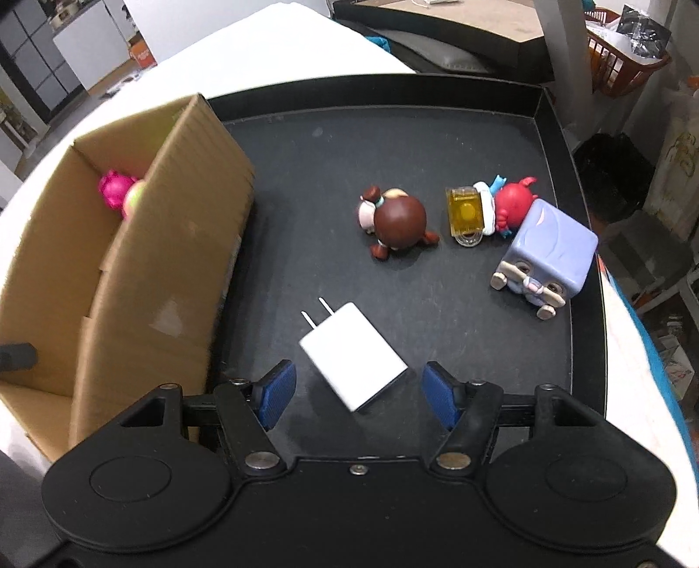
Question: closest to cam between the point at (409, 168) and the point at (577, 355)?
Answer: the point at (577, 355)

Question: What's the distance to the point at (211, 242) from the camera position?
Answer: 163 millimeters

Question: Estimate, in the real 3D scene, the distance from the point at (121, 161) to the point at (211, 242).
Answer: 133 millimeters

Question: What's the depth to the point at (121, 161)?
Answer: 190 millimeters

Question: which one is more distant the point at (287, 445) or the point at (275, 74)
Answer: the point at (275, 74)

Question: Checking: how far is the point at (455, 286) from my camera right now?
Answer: 188 millimeters

